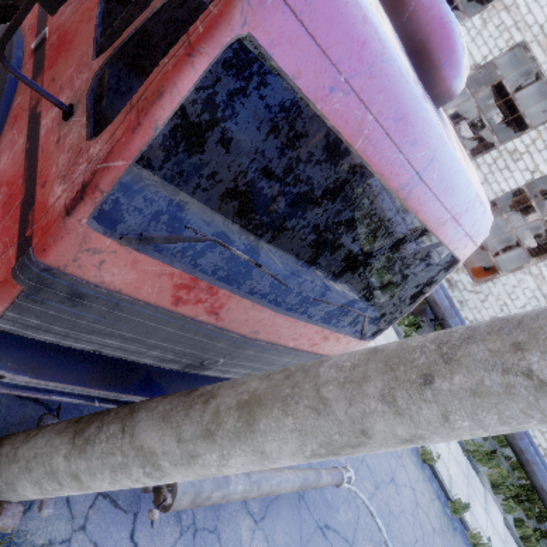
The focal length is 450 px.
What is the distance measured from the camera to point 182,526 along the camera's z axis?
4651 mm

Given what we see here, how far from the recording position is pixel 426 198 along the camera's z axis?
8.80ft

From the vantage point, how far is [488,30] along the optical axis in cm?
1666

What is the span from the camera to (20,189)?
195 centimetres

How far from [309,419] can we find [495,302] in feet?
62.6

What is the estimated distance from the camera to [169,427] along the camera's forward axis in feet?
8.12

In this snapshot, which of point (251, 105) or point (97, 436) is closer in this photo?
point (97, 436)

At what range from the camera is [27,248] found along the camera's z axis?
1.73 m

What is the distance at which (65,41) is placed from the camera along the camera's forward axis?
2138 mm

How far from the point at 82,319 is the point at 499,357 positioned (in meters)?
1.75

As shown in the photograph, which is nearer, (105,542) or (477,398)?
(477,398)

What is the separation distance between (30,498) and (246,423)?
2.05 m

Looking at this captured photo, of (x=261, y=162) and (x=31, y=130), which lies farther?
(x=261, y=162)

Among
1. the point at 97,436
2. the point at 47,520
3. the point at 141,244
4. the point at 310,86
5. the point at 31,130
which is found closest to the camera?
the point at 310,86

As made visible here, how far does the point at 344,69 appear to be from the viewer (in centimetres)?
180

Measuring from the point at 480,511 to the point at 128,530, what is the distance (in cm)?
1187

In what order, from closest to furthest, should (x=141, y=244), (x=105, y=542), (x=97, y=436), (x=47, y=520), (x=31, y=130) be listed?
(x=141, y=244) → (x=31, y=130) → (x=97, y=436) → (x=47, y=520) → (x=105, y=542)

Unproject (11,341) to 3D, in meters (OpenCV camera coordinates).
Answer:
(-1.50, 0.39, 2.42)

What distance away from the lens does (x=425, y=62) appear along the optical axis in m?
2.42

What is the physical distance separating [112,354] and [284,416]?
1.04m

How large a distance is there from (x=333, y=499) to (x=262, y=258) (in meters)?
5.97

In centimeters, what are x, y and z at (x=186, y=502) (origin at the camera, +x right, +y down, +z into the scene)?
(-87, 222, 444)

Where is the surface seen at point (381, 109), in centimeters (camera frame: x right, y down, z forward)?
(46, -73, 204)
